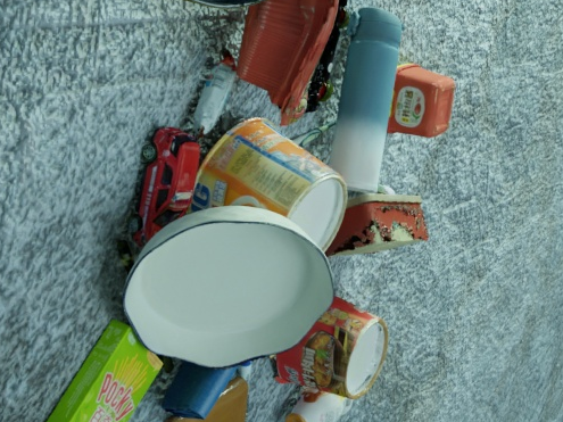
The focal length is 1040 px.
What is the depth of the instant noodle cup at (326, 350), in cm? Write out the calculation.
Opposite edges: (352, 304), (307, 390)
Real size across the view ~ 12.5 cm
Size in pixels = sqrt((352 - 307)**2 + (390 - 304)**2) = 97 px
Distance = focal length * real size / size in pixels = 1040 * 12.5 / 97 = 134.0 cm
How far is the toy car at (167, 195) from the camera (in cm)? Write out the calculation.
Opposite edges: (158, 128), (142, 246)
Real size across the view ~ 11.6 cm
Size in pixels = sqrt((158 - 142)**2 + (246 - 128)**2) = 119 px
Distance = focal length * real size / size in pixels = 1040 * 11.6 / 119 = 101.4 cm
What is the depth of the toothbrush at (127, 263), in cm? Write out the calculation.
Opposite edges: (124, 239), (164, 370)
Real size across the view ~ 14.0 cm
Size in pixels = sqrt((164 - 124)**2 + (370 - 239)**2) = 137 px
Distance = focal length * real size / size in pixels = 1040 * 14.0 / 137 = 106.3 cm
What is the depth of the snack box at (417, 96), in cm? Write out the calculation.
Opposite edges: (418, 65), (408, 134)
Real size across the view ~ 9.3 cm
Size in pixels = sqrt((418 - 408)**2 + (134 - 65)**2) = 70 px
Distance = focal length * real size / size in pixels = 1040 * 9.3 / 70 = 138.2 cm
